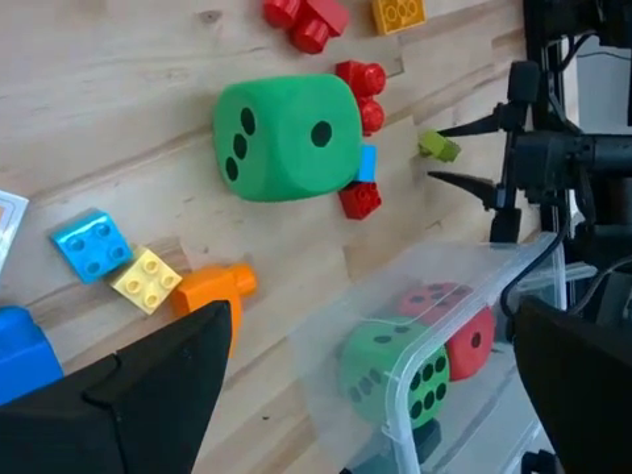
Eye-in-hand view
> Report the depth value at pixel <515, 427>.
Estimated at 41.6 cm.
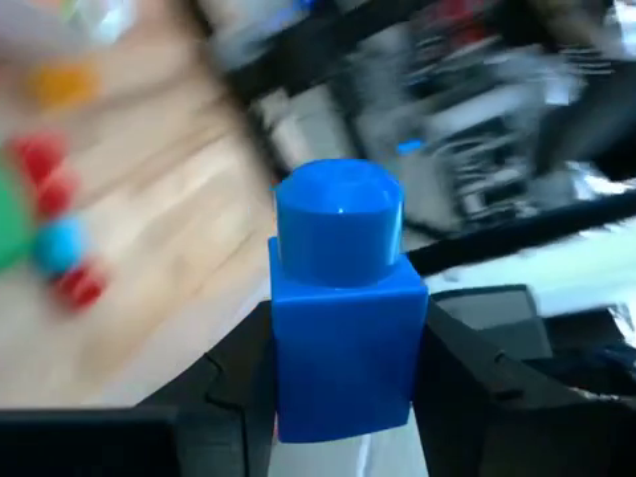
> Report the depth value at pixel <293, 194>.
Estimated at 7.8 cm.
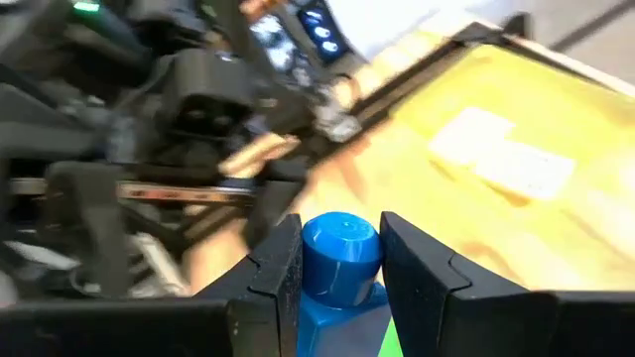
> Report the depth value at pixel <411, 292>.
Estimated at 7.7 cm.
